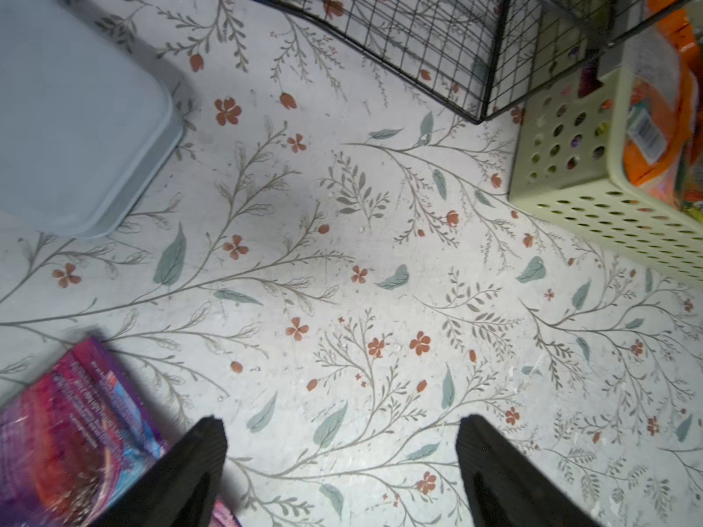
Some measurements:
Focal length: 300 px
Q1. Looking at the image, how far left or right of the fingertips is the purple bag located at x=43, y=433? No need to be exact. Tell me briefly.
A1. 139 millimetres to the left or so.

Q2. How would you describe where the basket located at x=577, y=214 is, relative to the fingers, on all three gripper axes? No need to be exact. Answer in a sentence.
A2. Head 182 millimetres to the right, 18 millimetres up and 152 millimetres forward.

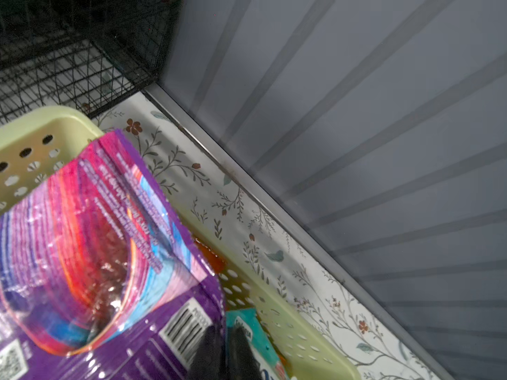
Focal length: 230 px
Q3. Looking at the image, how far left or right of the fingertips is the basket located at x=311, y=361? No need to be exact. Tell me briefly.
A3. 78 millimetres to the right or so.

